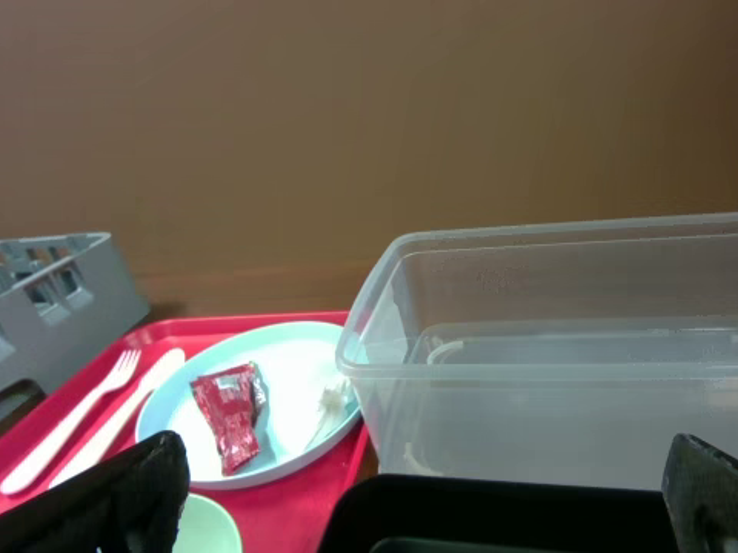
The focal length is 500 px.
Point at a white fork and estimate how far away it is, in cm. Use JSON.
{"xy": [42, 453], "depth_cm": 37.1}
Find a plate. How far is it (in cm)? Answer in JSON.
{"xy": [288, 347], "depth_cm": 45.4}
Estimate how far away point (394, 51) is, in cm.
52.9
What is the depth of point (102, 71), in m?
0.58
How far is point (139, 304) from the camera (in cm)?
57.4
